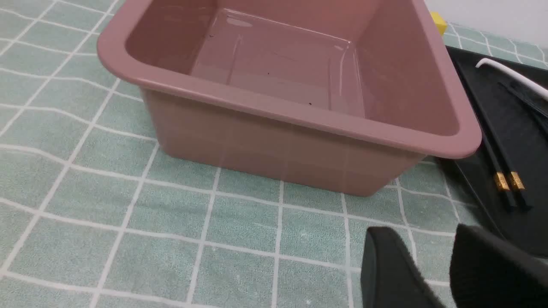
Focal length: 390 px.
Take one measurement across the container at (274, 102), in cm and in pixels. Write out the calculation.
Actual size: about 20.3 cm
Edge pixels: (143, 97), (467, 97)
Size in pixels = 467 - 143 = 324 px
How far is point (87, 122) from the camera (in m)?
0.277
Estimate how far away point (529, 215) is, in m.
0.319
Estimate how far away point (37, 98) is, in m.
0.281
